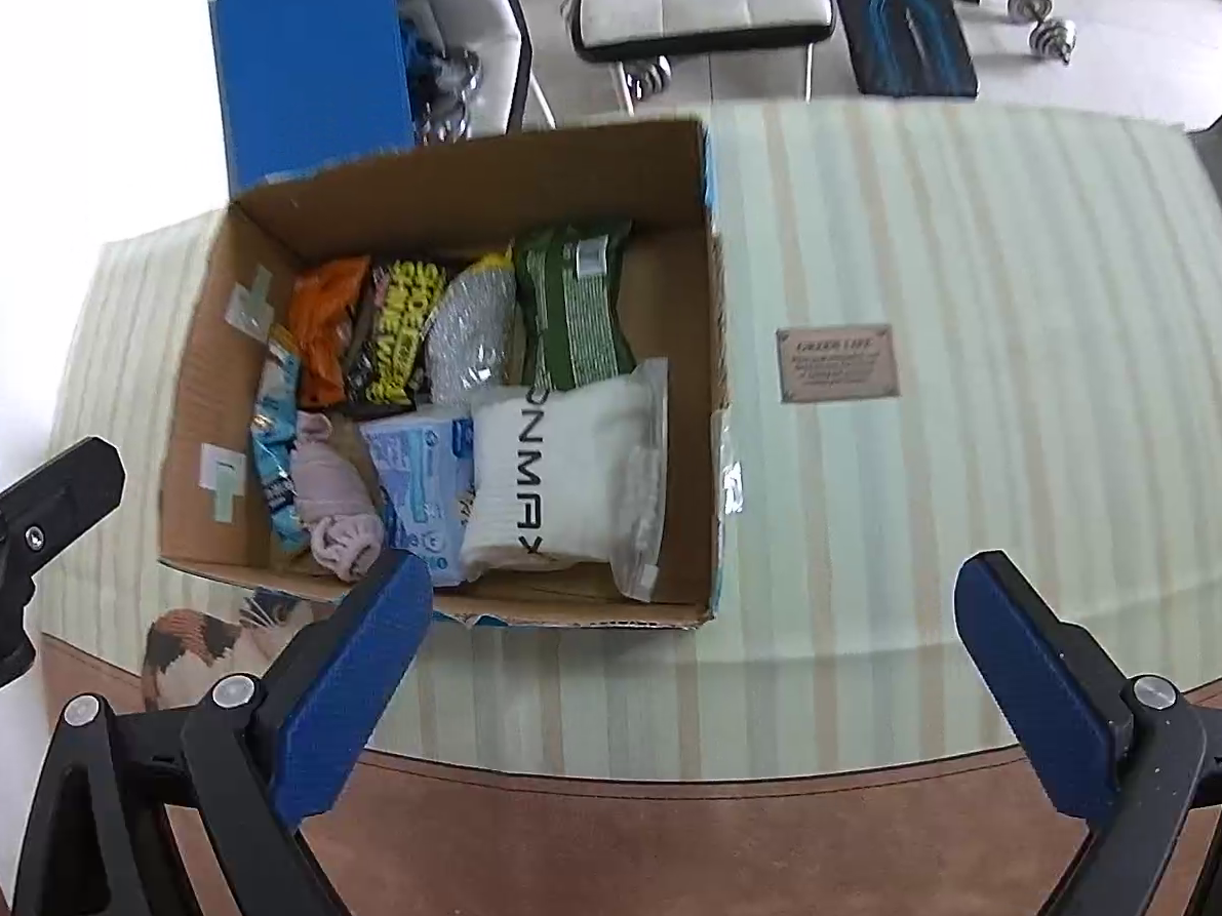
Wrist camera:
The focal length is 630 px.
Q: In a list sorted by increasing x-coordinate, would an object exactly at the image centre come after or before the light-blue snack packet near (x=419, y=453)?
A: after
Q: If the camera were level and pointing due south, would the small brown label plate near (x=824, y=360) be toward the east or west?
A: west
